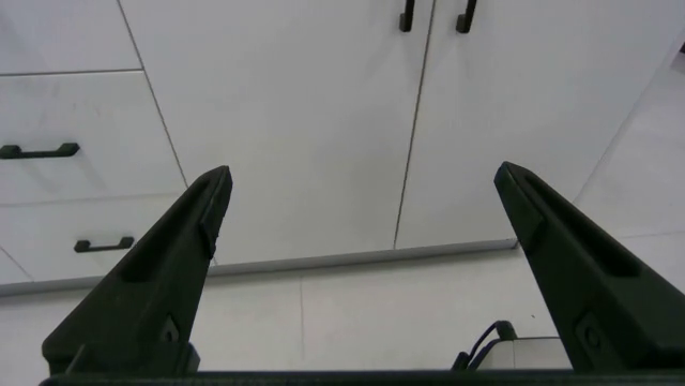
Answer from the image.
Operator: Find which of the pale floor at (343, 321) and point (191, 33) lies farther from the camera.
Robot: the pale floor at (343, 321)
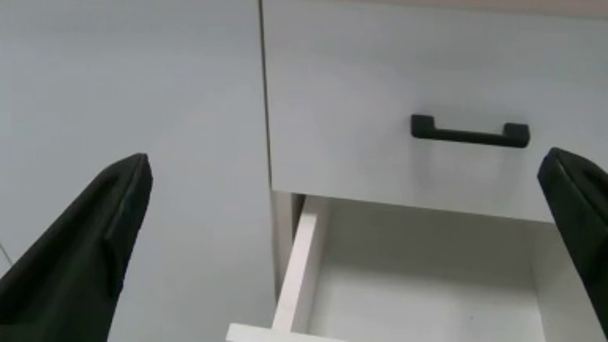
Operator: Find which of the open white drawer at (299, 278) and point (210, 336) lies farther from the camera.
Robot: point (210, 336)
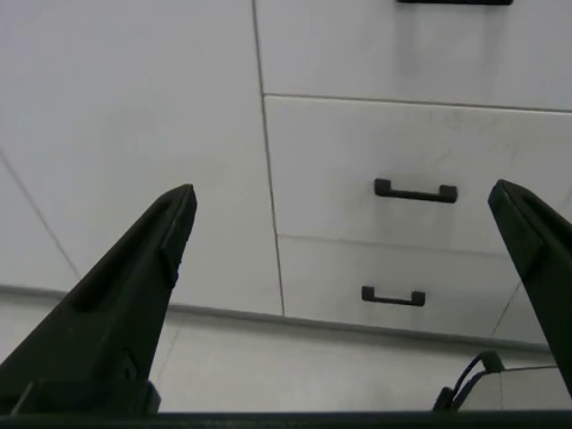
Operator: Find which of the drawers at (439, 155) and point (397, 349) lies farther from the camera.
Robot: point (397, 349)
